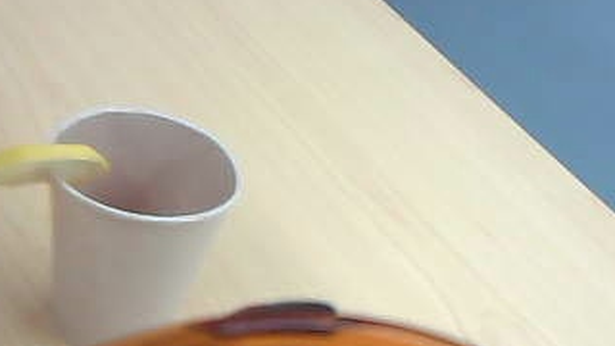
Question: From this photo, how wide is the cup seen at 131,229?
[A] 12.4 centimetres
[B] 6.4 centimetres
Answer: [B] 6.4 centimetres

